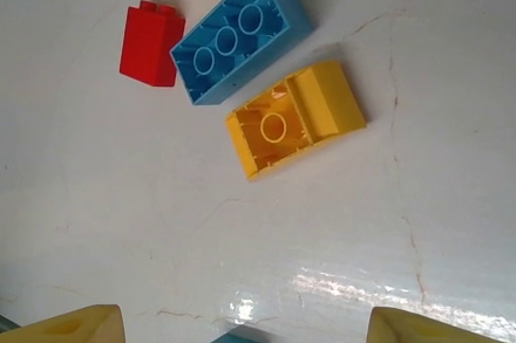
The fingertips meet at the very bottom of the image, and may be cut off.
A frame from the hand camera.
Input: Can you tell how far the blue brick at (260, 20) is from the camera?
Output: 20.6 cm
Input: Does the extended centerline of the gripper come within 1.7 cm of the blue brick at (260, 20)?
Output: no
